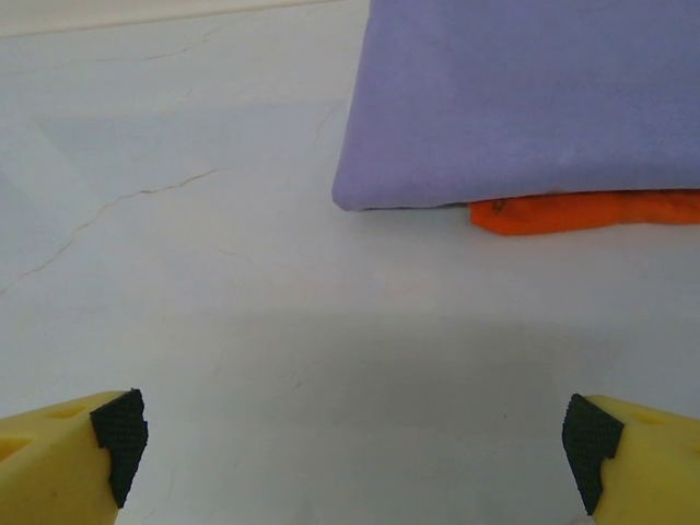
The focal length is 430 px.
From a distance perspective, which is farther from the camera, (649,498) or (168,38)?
(168,38)

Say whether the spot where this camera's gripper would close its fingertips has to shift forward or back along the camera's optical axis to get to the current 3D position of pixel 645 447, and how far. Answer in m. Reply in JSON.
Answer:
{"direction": "back", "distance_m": 0.025}

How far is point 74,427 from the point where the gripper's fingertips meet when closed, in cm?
5.3

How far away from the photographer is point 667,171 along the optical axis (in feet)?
0.578

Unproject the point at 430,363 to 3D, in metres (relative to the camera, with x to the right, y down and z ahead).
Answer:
(0.034, 0.041, 0.175)

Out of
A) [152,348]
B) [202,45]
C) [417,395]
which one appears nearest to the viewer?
[417,395]

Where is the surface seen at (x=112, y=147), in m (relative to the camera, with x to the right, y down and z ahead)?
(-0.163, -0.080, 0.295)

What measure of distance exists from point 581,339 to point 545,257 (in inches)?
1.64

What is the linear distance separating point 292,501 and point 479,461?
0.224 feet

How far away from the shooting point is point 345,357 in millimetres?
182

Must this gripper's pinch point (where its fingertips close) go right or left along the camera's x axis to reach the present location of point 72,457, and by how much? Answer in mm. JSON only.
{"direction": "left", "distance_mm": 48}

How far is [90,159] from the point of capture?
0.291m

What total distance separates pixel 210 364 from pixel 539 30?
0.238 m

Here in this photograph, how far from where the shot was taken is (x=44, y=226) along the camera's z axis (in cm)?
25.6

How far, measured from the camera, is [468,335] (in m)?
0.180

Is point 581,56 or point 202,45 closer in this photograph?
point 581,56

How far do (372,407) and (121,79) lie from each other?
337mm

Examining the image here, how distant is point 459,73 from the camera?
0.723 ft

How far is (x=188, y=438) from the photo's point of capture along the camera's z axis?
170 mm

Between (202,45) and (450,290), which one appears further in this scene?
(202,45)

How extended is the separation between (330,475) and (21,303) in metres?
0.187

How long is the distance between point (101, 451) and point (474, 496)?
120mm

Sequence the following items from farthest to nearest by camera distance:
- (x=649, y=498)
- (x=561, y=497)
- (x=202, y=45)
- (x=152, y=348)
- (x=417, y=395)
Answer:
(x=202, y=45) > (x=152, y=348) > (x=417, y=395) > (x=561, y=497) > (x=649, y=498)

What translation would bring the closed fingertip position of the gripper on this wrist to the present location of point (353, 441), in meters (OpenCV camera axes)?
(0.001, 0.034, 0.068)

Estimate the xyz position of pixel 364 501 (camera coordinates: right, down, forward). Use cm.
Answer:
(0.6, 8.4, 14.9)

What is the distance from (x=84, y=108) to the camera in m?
0.331

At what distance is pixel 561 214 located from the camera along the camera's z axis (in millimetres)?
200
